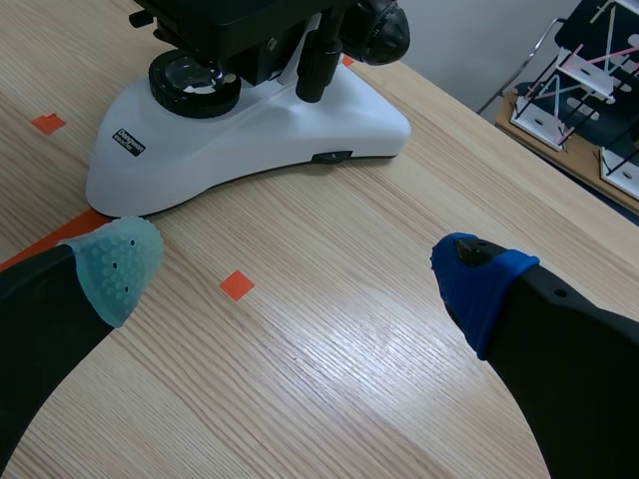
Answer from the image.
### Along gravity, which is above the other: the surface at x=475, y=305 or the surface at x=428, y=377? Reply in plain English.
The one that's higher is the surface at x=475, y=305.

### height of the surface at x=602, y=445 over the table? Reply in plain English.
Measured up from the table, the surface at x=602, y=445 is at 22.6 centimeters.

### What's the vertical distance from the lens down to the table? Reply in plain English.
The camera is 28.6 centimeters above the table.

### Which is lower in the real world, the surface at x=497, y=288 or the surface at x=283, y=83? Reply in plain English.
Of the surface at x=497, y=288 and the surface at x=283, y=83, the surface at x=283, y=83 is lower.

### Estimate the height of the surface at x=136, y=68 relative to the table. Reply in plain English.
Relative to the table, the height of the surface at x=136, y=68 is 0.0 centimeters.

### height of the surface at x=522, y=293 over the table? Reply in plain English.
The surface at x=522, y=293 is 22.2 centimeters above the table.

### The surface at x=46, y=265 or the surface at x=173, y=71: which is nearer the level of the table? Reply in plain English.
Of the surface at x=46, y=265 and the surface at x=173, y=71, the surface at x=173, y=71 is lower.

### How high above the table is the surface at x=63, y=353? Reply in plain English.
The surface at x=63, y=353 is 18.3 centimeters above the table.

